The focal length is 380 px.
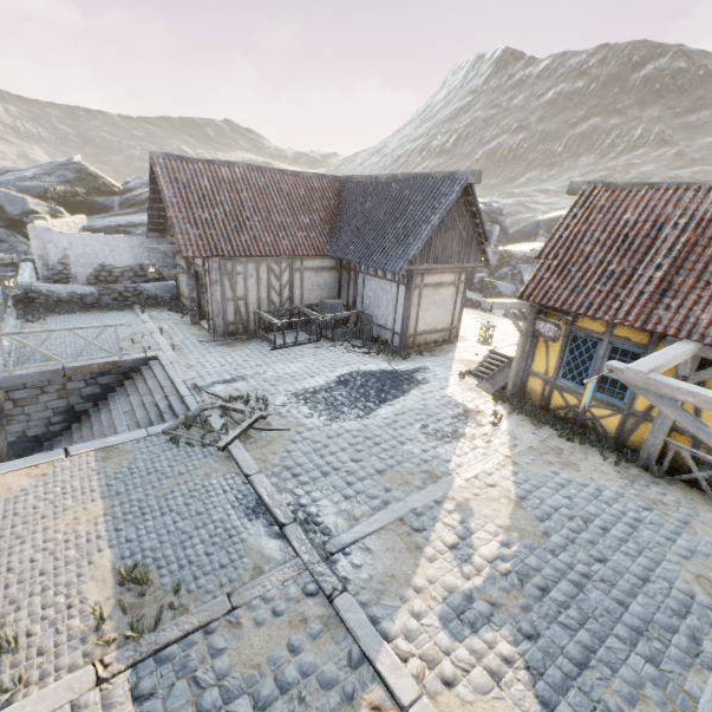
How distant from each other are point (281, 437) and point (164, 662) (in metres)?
4.48

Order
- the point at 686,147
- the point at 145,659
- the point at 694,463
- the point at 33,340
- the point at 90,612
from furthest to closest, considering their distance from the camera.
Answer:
the point at 686,147 > the point at 33,340 > the point at 694,463 > the point at 90,612 > the point at 145,659

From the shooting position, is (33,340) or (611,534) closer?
(611,534)

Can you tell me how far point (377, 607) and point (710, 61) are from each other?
387 ft

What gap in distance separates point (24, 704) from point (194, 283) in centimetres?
1299

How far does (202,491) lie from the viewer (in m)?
6.68

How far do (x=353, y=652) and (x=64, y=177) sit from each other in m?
34.5

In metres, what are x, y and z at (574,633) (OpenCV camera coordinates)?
(2.78, 3.53, 4.71)

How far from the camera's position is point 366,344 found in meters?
14.0

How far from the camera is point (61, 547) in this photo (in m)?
5.48

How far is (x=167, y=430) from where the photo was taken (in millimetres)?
7984

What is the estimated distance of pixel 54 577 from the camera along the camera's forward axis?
505cm

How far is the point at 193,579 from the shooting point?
5139 millimetres

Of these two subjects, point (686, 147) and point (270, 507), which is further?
point (686, 147)

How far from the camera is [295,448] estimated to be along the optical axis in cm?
799

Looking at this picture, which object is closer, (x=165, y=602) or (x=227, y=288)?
(x=165, y=602)

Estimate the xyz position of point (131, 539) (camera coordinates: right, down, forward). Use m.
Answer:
(-3.36, 2.75, 5.68)

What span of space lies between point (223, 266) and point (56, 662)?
11029 millimetres

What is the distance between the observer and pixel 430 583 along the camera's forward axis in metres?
5.24

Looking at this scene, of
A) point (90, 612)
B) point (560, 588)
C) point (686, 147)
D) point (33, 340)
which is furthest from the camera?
point (686, 147)

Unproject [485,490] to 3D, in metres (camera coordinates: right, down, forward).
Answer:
(2.48, 2.56, 7.11)

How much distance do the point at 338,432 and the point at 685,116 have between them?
102 meters

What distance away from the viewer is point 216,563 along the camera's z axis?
17.6 ft
